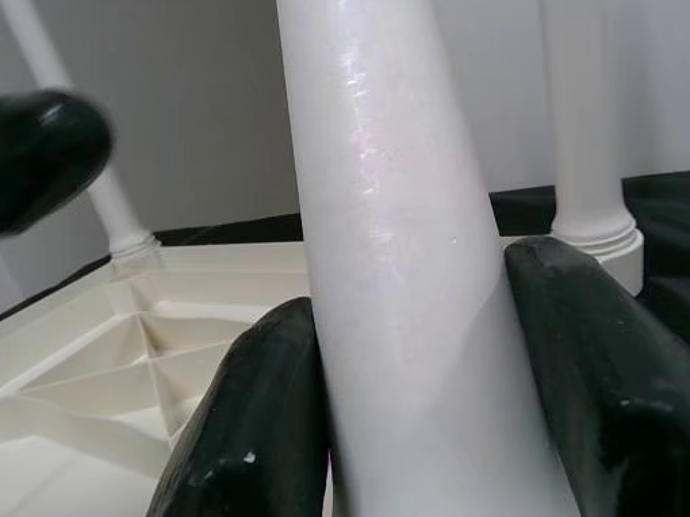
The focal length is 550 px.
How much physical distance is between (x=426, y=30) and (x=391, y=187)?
0.033 meters

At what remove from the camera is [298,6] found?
0.097 m

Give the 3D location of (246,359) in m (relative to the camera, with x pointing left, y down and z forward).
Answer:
(0.013, 0.013, 0.072)

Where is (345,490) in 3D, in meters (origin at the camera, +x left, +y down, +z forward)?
(0.000, 0.032, 0.075)

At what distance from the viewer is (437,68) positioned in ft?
0.303

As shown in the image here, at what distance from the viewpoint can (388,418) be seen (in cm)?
7.3

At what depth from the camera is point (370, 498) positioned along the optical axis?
2.84 inches

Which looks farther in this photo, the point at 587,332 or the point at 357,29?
the point at 357,29

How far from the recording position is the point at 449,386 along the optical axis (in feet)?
0.239

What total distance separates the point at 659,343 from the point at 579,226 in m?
0.242

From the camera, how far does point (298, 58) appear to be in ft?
0.314

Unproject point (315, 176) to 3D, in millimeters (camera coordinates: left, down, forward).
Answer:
(5, -13, 87)

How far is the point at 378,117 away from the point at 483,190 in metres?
0.022

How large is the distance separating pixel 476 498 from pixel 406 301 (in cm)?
2.7

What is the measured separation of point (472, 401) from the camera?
7.3 cm

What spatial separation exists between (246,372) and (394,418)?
0.020 meters

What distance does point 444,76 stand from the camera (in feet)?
0.306

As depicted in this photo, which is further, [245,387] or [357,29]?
[357,29]

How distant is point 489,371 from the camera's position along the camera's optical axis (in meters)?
0.074

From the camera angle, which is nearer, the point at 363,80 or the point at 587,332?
the point at 587,332

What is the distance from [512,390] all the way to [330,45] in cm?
6.2
